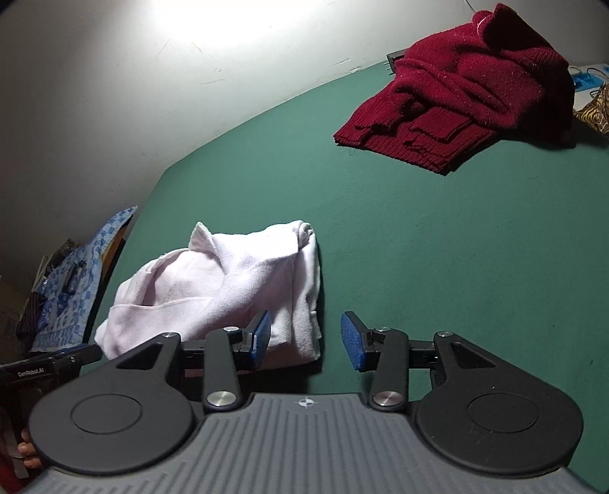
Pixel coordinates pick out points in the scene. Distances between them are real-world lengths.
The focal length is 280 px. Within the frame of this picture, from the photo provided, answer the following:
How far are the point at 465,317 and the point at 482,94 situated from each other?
24.6cm

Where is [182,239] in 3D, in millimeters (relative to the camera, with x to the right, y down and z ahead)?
(-187, -13, 396)

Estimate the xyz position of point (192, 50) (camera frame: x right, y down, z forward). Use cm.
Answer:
(-26.1, -44.8, 48.9)

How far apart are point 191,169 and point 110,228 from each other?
305 millimetres

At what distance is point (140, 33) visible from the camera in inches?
16.82

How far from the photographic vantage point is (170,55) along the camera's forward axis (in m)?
0.488

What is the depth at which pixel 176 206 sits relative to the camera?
1.614 feet

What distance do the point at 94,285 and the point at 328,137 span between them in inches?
23.02

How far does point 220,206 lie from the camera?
15.89 inches

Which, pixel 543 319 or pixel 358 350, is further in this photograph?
pixel 543 319

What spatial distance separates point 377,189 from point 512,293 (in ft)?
0.549

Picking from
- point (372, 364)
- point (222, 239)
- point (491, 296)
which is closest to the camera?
point (372, 364)

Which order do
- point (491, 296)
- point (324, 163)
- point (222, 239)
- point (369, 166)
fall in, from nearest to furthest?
point (491, 296)
point (222, 239)
point (369, 166)
point (324, 163)

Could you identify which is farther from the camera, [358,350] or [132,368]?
[358,350]

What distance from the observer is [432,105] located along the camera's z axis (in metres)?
0.296

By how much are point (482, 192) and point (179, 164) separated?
0.684 metres

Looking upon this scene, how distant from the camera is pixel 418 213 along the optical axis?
23.7cm

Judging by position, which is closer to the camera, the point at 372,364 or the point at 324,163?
the point at 372,364

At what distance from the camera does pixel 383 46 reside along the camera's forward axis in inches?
20.16

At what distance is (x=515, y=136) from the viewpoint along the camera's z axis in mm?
233

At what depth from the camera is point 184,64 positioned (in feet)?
1.678

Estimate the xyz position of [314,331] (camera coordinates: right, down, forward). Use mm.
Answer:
(5, 59, 195)

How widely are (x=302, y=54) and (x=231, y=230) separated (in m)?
0.453
